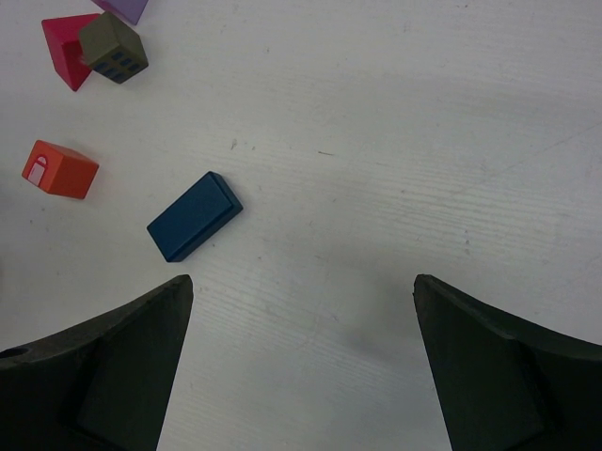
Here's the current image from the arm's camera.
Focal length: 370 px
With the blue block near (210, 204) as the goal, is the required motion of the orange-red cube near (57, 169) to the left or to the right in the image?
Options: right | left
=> right
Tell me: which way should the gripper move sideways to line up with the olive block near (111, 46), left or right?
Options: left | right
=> left
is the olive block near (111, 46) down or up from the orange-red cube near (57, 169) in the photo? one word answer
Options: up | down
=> up
